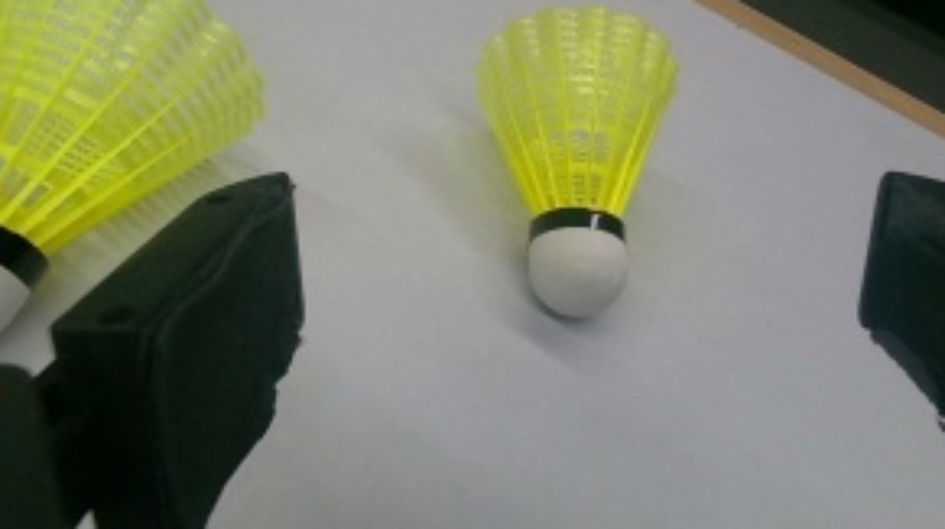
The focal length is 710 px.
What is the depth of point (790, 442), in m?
0.19
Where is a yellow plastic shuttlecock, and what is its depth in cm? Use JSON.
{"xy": [579, 66], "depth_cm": 19.7}
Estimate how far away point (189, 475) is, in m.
0.06
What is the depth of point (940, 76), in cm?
153.7
